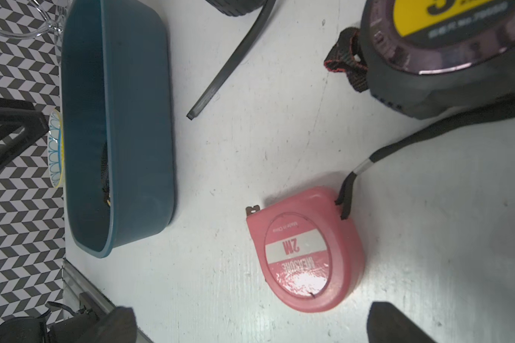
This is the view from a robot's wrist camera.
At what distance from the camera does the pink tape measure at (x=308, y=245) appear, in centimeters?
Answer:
Depth: 12.7cm.
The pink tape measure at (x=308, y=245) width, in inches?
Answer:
2.2in, roughly.
